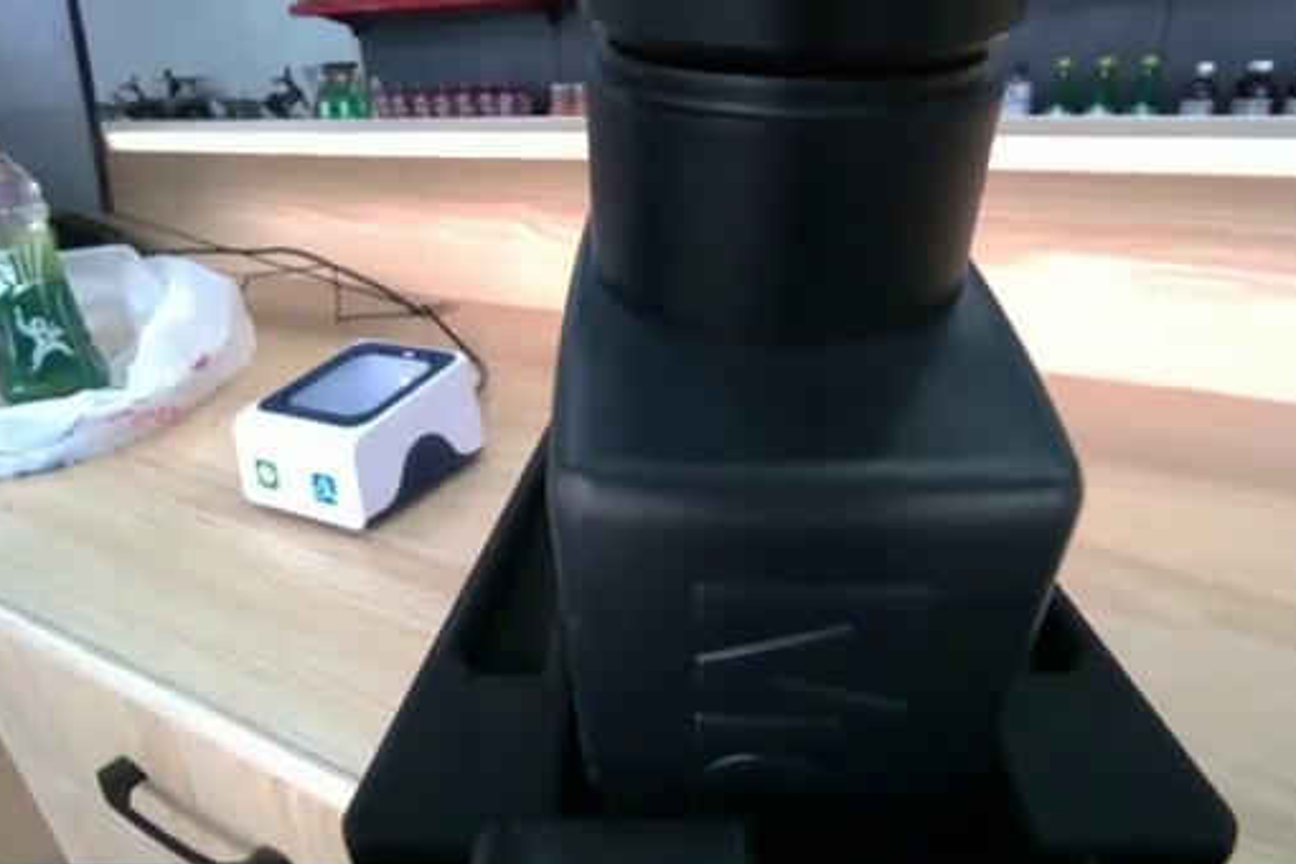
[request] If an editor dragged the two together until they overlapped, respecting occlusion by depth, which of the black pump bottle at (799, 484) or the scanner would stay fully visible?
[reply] the black pump bottle
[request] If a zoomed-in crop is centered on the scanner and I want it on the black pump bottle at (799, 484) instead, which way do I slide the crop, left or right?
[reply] right
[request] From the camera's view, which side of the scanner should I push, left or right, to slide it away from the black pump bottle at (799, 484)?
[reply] right
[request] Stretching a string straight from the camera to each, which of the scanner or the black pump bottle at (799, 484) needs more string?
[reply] the scanner
